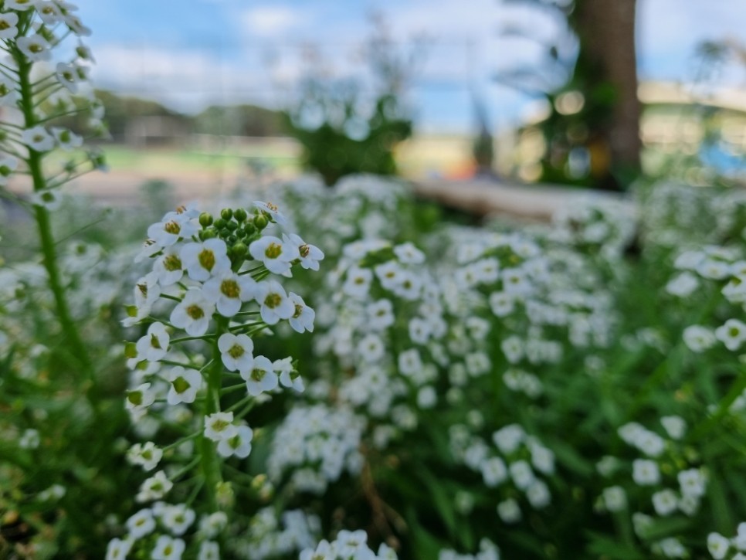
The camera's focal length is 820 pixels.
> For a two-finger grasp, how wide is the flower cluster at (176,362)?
21 millimetres
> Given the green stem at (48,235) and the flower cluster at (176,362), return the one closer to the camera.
the flower cluster
